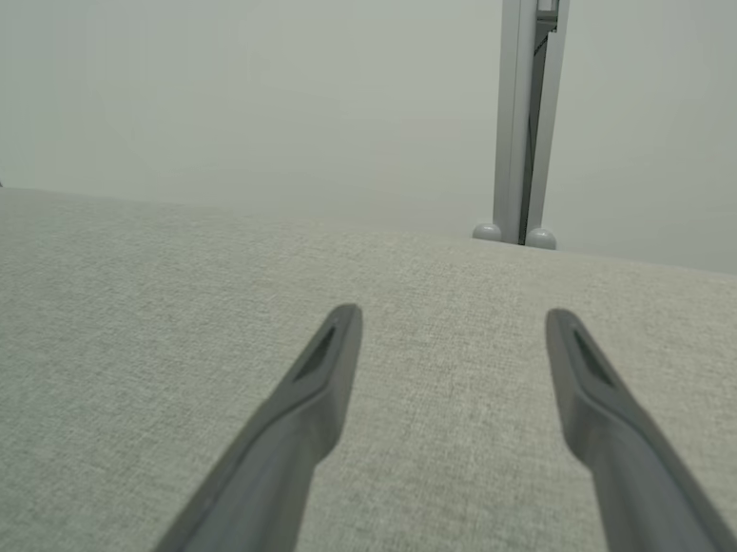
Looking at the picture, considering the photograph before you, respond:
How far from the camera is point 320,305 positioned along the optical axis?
242mm

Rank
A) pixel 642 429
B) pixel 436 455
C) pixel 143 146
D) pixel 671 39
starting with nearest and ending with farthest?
pixel 642 429 < pixel 436 455 < pixel 671 39 < pixel 143 146

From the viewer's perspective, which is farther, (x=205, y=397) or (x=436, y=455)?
(x=205, y=397)

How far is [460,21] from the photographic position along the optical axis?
1.603 feet

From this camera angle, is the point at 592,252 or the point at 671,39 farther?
the point at 592,252

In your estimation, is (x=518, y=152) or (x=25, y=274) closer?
(x=25, y=274)

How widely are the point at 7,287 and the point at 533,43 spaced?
1.590 ft

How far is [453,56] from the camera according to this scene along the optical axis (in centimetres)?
51.0

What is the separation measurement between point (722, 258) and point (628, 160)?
0.164m

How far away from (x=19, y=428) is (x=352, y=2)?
507 millimetres

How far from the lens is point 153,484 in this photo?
0.522 ft

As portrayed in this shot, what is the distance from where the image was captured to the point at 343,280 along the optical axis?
0.264 m

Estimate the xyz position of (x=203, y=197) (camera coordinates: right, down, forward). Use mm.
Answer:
(-250, -121, 780)

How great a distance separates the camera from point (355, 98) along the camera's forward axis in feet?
1.921

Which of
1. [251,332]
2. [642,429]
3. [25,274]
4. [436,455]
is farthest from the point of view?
[25,274]

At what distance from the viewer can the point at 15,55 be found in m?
0.803

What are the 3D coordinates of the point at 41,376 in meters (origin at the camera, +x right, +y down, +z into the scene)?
(-0.133, 0.042, 0.213)

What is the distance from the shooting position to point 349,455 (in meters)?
0.158

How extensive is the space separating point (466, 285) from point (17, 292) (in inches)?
9.50

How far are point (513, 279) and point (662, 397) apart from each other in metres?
0.110

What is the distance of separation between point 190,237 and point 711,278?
336 mm

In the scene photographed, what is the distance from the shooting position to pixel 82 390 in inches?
7.97

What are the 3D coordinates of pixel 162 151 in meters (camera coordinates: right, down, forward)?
(-0.304, -0.186, 0.769)
